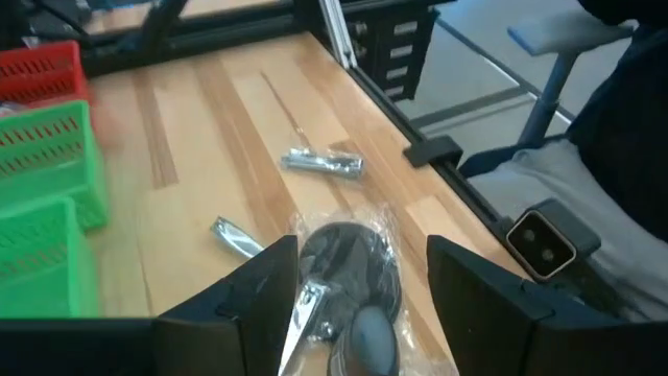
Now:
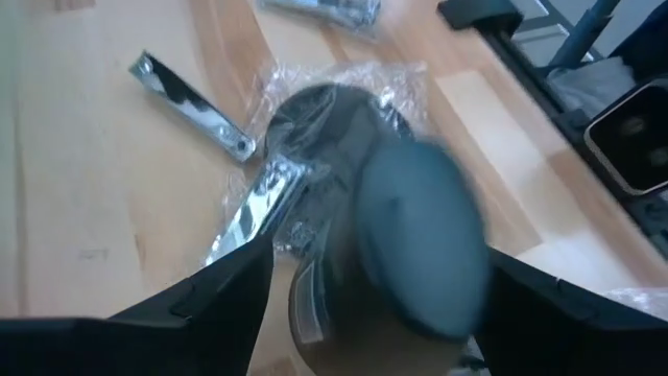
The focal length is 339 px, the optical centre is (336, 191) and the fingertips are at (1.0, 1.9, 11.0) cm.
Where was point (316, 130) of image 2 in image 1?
[330, 259]
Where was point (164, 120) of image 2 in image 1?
[235, 261]
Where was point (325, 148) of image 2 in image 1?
[336, 273]
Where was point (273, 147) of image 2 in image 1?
[305, 274]
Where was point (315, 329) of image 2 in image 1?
out of view
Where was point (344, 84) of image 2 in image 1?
[345, 222]
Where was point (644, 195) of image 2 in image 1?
[548, 280]
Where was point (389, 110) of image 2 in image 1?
[375, 239]
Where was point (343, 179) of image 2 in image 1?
[349, 291]
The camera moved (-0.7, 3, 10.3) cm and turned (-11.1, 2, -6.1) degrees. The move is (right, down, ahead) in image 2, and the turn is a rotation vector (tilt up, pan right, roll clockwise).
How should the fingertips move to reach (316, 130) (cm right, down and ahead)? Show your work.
Match in image 1: (330, 259)
Lens distortion: small
Without the rotation = (330, 259) rotated by (11.1, -2, 6.1) degrees = (315, 191)
Shift in y = 191 - 130 = 61 px
Pixels from centre = 191 - 191 = 0 px
Depth = (focal length × move down - pixels from centre × move ahead) / shift = (339 × 3 - 0 × 10.3) / 61 = (1017 - 0) / 61 = 1017 / 61 = 16.7 cm
Right of the camera = (x - centre x) × depth / focal length = (316 - 336) × 16.7 / 339 = -1.0 cm
Down from the camera = (y - centre y) × depth / focal length = (130 - 191) × 16.7 / 339 = -3.0 cm
From the fingertips = (right, down, depth) - fingertips = (-1.0, -3.0, 16.7) - (1.0, 1.9, 11.0) = (-2.0, -4.9, 5.7) cm
Between the fingers? no
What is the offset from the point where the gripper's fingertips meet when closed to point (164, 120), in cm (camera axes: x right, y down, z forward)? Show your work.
Match in image 1: (235, 261)
Lens distortion: small
Without the rotation = (235, 261) rotated by (11.1, -2, 6.1) degrees = (221, 183)
Shift in y = 183 - 120 = 63 px
Pixels from centre = 183 - 191 = -8 px
Depth = (focal length × move down - pixels from centre × move ahead) / shift = (339 × 3 - (-8) × 10.3) / 63 = (1017 - (-82.4)) / 63 = 1099.4 / 63 = 17.5 cm
Right of the camera = (x - centre x) × depth / focal length = (164 - 336) × 17.5 / 339 = -8.9 cm
Down from the camera = (y - centre y) × depth / focal length = (120 - 191) × 17.5 / 339 = -3.7 cm
From the fingertips = (right, down, depth) - fingertips = (-8.9, -3.7, 17.5) - (1.0, 1.9, 11.0) = (-9.9, -5.6, 6.5) cm
Between the fingers? no
